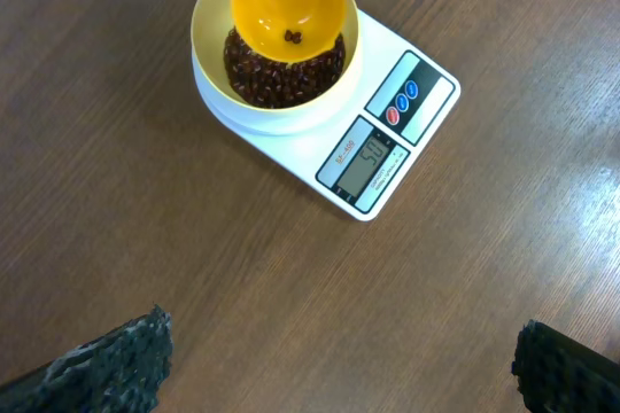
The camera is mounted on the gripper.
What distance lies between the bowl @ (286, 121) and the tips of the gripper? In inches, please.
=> The distance separating the bowl @ (286, 121) from the fingertips is 8.7 in.
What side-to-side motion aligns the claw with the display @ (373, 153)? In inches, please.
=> The horizontal offset in the image from the tool tip to the display @ (373, 153) is 0.8 in right.
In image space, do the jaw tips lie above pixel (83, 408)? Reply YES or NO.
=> YES.
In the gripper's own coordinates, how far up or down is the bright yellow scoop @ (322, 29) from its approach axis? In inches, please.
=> In gripper coordinates, the vertical correction needed to align with the bright yellow scoop @ (322, 29) is 2.8 in up.
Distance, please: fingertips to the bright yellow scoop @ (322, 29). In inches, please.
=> The separation between the fingertips and the bright yellow scoop @ (322, 29) measures 7.4 in.
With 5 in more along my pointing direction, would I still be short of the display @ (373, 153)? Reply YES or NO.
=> YES
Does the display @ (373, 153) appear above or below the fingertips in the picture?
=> In the picture, the display @ (373, 153) is above the fingertips.
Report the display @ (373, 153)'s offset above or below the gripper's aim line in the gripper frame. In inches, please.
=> For the arm to point straight at the display @ (373, 153), its up/down shift in the gripper's frame is 1.1 in down.
